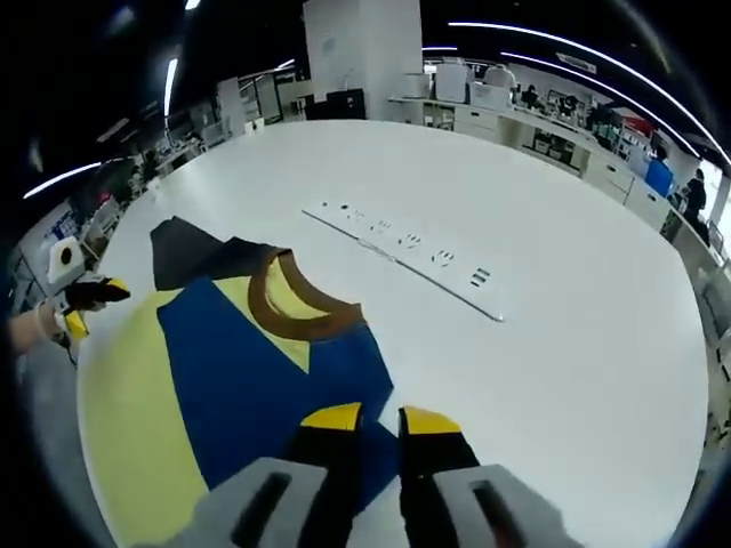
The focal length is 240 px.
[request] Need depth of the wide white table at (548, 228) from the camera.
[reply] 276 millimeters
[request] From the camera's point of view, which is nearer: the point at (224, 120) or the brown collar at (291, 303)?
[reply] the brown collar at (291, 303)
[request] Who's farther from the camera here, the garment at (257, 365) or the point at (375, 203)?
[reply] the point at (375, 203)
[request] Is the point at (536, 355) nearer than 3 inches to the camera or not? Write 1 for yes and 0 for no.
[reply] 0
